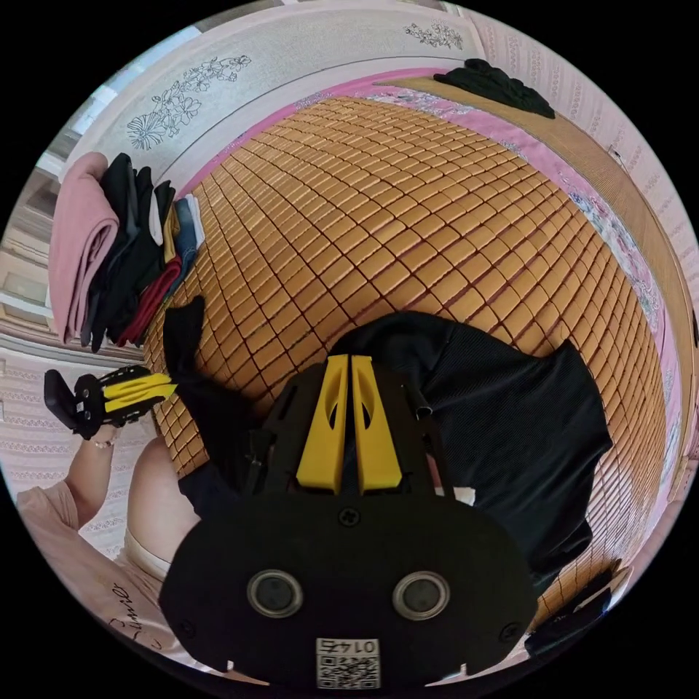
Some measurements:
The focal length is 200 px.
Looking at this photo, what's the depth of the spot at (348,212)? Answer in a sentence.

I'd say 8.0 inches.

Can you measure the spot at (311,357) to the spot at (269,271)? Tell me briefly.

approx 4.7 inches

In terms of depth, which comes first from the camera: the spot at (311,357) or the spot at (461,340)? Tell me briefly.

The spot at (461,340).

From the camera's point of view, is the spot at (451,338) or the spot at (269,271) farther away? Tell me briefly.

the spot at (269,271)

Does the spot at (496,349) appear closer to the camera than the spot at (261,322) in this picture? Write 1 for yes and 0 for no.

1

